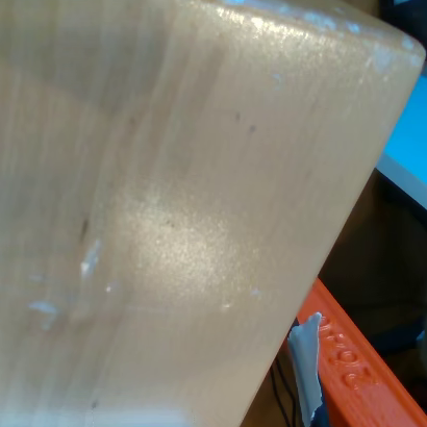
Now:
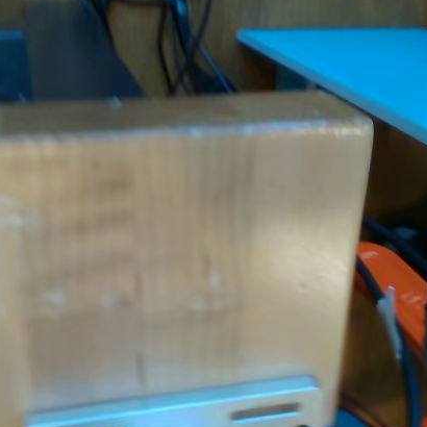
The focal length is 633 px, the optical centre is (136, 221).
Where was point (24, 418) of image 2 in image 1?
out of view
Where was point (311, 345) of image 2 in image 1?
[208, 393]
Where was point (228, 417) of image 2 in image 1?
out of view
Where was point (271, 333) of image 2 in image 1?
[154, 368]
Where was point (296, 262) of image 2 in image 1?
[227, 264]
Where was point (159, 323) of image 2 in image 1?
out of view
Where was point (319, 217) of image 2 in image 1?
[288, 196]
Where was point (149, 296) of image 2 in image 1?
out of view
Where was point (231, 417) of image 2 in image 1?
out of view
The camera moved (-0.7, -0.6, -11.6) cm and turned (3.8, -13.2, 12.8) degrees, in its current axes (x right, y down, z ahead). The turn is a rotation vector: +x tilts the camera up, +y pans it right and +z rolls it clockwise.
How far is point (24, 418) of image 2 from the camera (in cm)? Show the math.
Same point in image 1: out of view, so can't triangulate
Estimated depth ≈ 26.5 cm
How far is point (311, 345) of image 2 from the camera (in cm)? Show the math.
Same point in image 1: (208, 393)
Lens distortion: small
Corrected for the turn = (208, 393) rotated by (-3.8, 13.2, -12.8) degrees = (410, 412)
Disparity in x = 410 − 311 = 99 px
Pixels from centre = 410 − 136 = 274 px
Depth = (focal length × move right − pixels from centre × move ahead) / disparity = (633 × (-0.7) − 274 × (-11.6)) / 99 = (-443.1 − (-3178.4)) / 99 = 2735.3 / 99 = 27.6 cm
